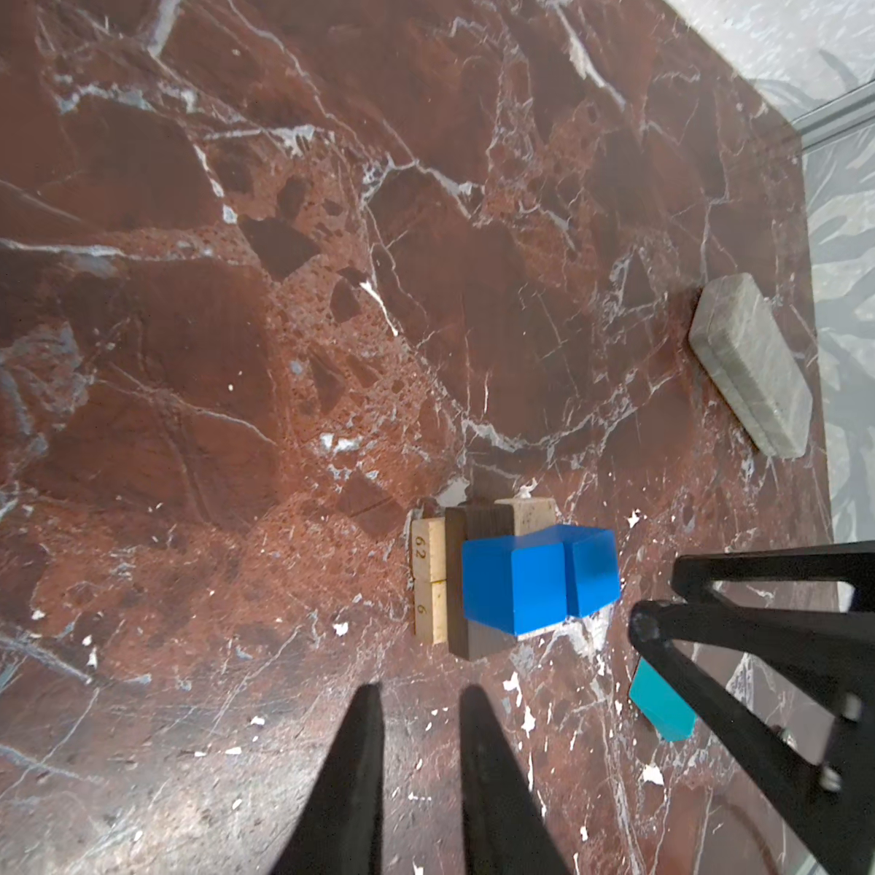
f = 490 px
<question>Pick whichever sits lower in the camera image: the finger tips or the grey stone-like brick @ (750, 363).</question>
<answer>The finger tips.</answer>
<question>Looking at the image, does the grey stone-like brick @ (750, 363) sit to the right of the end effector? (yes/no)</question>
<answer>yes</answer>
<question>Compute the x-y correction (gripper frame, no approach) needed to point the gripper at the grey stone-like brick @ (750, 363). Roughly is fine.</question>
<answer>Right: 26 centimeters, down: 4 centimeters.</answer>
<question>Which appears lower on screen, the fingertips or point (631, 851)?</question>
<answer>Point (631, 851).</answer>
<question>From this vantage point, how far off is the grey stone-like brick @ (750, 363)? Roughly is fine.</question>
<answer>About 38 centimeters.</answer>
